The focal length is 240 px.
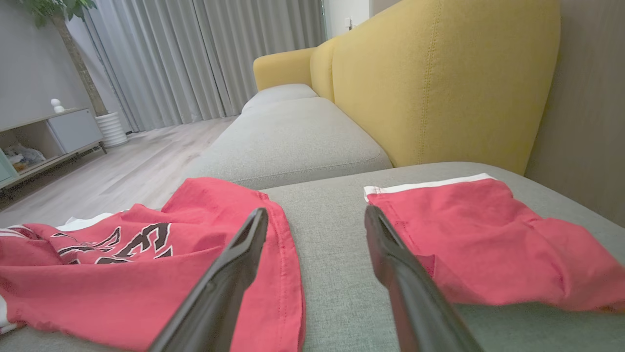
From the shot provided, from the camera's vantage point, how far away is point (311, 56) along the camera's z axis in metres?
2.375

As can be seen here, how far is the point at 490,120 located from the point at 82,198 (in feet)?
6.960

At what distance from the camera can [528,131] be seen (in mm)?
519

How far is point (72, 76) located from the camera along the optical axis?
2.504 m

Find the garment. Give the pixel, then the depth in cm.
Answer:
(147, 274), 21.3 cm

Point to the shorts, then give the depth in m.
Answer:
(488, 244), 0.176 m

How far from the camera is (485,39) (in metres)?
0.428

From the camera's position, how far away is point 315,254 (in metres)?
0.245

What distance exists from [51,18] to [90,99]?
0.804 m

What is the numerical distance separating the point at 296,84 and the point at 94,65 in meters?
2.636

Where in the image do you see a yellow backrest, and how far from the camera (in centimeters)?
(439, 83), 46.8 centimeters

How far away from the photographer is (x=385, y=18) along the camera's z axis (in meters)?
0.636

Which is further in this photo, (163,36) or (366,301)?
(163,36)

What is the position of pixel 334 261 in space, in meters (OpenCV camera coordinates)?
(0.021, 0.065, 0.234)

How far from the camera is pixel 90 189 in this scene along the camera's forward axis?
63.28 inches

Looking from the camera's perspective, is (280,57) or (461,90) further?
(280,57)

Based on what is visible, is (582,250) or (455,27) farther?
(455,27)

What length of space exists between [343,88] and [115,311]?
117.3 centimetres

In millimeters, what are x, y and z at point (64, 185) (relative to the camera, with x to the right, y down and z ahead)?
(-1913, -76, 1784)

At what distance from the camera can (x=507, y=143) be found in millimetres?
527
